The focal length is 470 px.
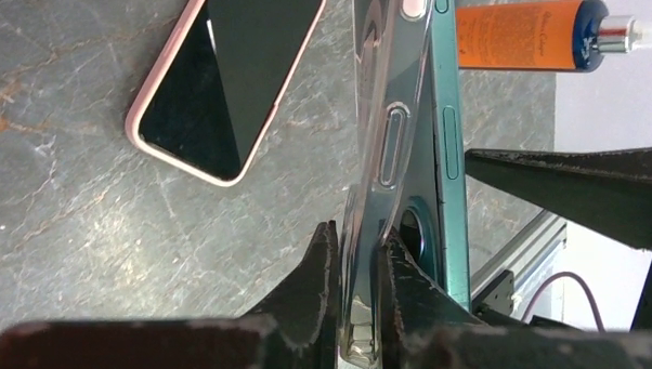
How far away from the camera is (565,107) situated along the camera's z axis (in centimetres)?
66.2

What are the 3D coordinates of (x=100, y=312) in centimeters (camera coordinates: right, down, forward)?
(-12.0, 6.8, 26.2)

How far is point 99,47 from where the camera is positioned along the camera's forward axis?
0.238 m

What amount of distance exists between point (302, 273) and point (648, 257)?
761 mm

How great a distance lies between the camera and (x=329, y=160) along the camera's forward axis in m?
0.357

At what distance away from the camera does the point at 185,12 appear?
0.254 meters

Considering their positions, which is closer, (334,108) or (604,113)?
(334,108)

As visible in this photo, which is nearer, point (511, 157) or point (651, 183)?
point (651, 183)

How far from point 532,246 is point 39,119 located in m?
0.627

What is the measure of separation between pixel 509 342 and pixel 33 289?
260 millimetres

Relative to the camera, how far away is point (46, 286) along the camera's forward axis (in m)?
0.243

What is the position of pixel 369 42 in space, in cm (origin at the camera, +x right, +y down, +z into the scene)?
(1.2, -3.8, 12.5)

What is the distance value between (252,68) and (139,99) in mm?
70

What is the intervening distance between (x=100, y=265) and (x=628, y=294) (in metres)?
0.769

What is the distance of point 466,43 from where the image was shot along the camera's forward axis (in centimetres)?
39.1

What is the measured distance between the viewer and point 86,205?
248mm

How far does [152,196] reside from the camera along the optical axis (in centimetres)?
27.0

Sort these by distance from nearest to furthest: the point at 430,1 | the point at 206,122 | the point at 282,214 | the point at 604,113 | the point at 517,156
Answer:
the point at 430,1
the point at 517,156
the point at 206,122
the point at 282,214
the point at 604,113

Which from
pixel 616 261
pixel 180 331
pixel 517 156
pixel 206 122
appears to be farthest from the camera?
pixel 616 261

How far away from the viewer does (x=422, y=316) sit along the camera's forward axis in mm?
77

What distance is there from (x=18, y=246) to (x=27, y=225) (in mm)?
10

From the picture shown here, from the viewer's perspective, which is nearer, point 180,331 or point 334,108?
point 180,331

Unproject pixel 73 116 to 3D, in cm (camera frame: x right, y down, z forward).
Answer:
(-12.2, -3.3, 23.6)
